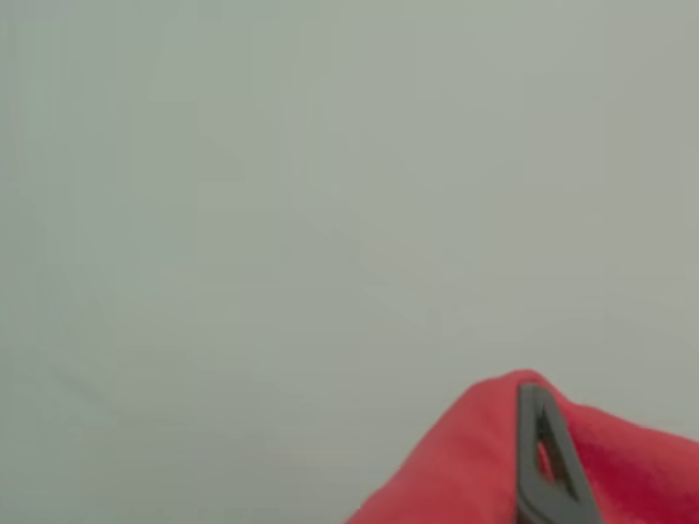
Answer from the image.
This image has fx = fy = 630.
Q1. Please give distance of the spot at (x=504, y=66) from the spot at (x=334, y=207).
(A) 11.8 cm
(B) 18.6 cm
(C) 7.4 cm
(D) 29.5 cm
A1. (B) 18.6 cm

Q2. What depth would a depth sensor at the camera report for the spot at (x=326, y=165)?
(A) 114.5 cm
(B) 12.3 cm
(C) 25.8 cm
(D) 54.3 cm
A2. (D) 54.3 cm

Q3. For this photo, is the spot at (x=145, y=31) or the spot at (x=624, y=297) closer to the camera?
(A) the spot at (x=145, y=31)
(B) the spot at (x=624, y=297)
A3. (A) the spot at (x=145, y=31)

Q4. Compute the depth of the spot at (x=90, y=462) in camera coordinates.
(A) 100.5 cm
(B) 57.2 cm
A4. (B) 57.2 cm

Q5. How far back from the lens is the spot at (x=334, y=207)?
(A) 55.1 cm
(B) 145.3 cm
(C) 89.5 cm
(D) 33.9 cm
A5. (A) 55.1 cm

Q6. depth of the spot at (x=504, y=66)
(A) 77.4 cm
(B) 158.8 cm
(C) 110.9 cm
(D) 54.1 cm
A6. (D) 54.1 cm

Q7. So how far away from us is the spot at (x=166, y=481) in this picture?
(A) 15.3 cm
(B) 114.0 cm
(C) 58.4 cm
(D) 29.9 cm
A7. (C) 58.4 cm

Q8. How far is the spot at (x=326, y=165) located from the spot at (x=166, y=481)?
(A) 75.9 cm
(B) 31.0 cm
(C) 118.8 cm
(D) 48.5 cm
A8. (B) 31.0 cm

